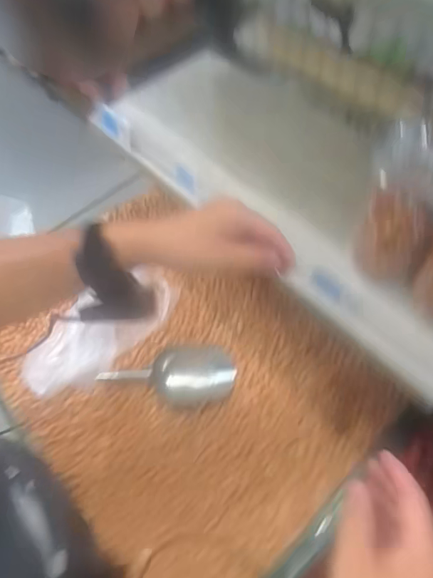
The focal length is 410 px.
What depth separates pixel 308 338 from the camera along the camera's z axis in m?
0.729

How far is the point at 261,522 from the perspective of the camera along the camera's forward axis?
60.4 centimetres

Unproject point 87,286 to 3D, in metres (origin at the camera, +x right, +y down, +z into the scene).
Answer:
(-0.119, -0.002, 0.380)

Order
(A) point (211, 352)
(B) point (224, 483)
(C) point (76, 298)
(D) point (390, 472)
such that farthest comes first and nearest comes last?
(A) point (211, 352) → (B) point (224, 483) → (C) point (76, 298) → (D) point (390, 472)

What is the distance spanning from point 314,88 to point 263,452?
0.650 meters

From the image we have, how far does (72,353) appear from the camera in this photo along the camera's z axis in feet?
2.318

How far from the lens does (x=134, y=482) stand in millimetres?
650

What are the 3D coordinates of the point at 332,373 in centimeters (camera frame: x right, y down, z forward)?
(19.4, 14.0, 69.9)

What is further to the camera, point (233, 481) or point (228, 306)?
point (228, 306)

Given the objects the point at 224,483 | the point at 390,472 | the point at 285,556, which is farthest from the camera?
the point at 224,483

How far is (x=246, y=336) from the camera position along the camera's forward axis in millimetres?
732

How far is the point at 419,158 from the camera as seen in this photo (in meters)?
0.450

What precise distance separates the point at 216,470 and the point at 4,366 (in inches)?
16.20

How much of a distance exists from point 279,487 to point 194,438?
0.146 m

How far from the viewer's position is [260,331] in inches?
28.80

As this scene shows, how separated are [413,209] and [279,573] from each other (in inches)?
19.31

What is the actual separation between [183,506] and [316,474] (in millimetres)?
205

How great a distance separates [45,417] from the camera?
2.224 feet

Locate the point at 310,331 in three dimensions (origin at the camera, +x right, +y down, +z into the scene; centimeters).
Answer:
(16.4, 7.5, 73.4)

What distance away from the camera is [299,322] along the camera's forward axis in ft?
2.432

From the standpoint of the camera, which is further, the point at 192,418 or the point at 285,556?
the point at 192,418

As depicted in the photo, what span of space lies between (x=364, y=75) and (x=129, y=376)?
2.052 feet
